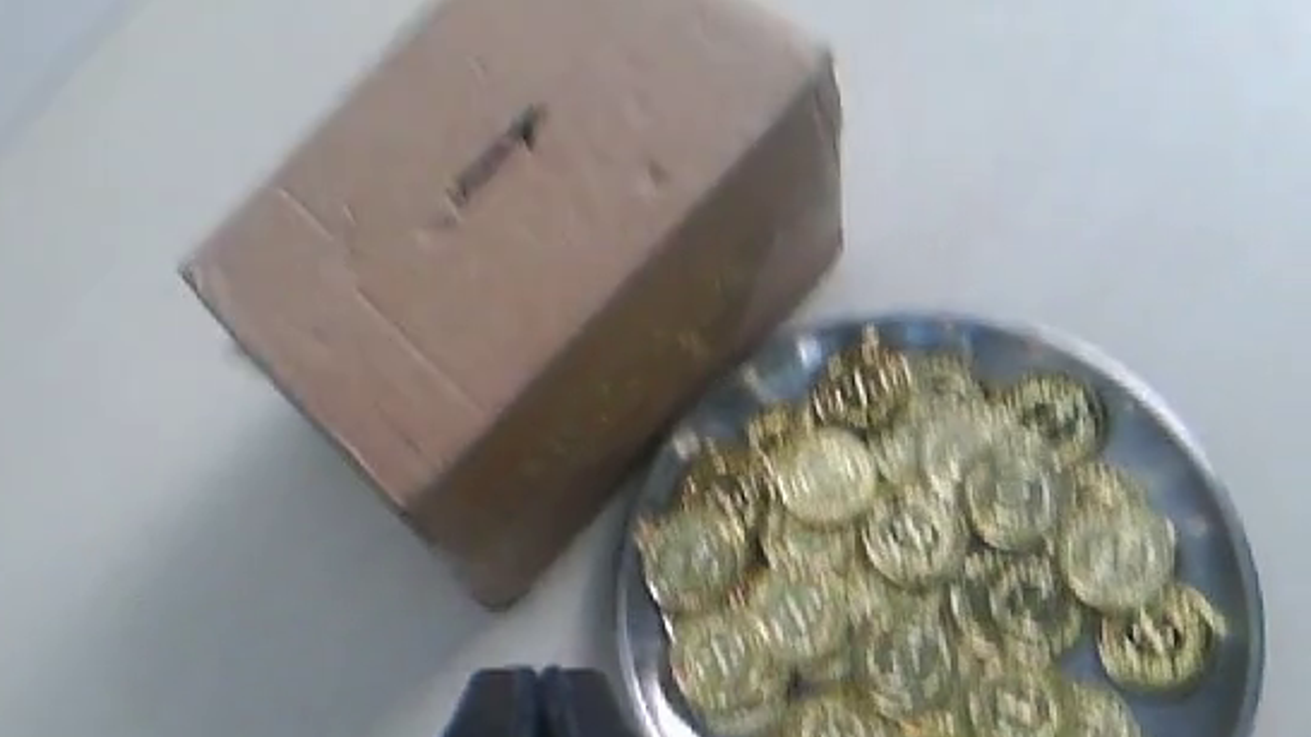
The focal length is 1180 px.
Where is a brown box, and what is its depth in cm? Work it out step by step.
Position in the image: (572, 195)
Edge pixels: (339, 443), (754, 6)
Size in pixels = √((754 − 339)² + (443 − 6)²) = 603 px
Physical size ≈ 19.5 cm
Distance = focal length × physical size ÷ size in pixels = 1180 × 19.5 ÷ 603 = 38.2 cm
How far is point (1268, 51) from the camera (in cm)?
44.0
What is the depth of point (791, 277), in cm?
44.1
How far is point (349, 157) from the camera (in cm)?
41.4
